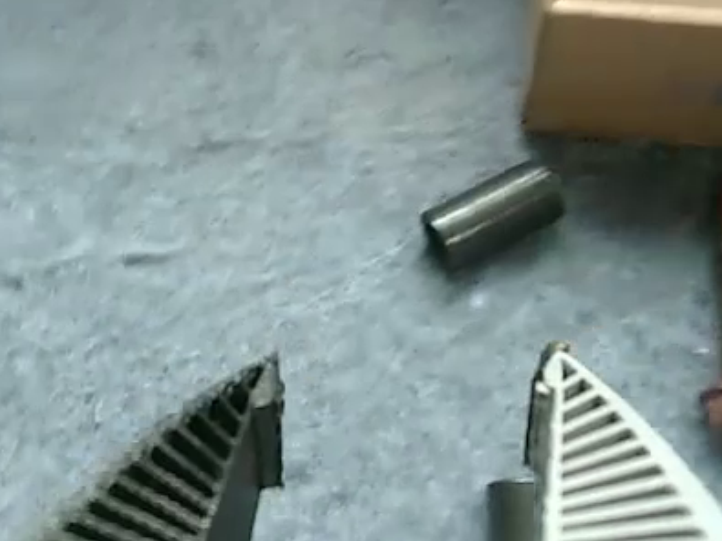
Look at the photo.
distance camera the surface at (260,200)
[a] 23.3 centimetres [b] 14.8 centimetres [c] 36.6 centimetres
a
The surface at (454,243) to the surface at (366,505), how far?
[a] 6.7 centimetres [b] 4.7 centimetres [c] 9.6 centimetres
a
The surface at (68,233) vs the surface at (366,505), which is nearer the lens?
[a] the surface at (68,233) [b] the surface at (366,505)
b
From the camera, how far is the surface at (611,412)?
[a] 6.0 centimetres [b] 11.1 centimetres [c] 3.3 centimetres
b
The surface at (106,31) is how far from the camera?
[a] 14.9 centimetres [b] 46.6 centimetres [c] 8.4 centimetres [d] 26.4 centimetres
d
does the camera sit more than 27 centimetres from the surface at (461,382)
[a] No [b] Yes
a
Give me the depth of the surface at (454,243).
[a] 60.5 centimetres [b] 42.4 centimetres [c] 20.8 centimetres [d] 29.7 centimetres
c
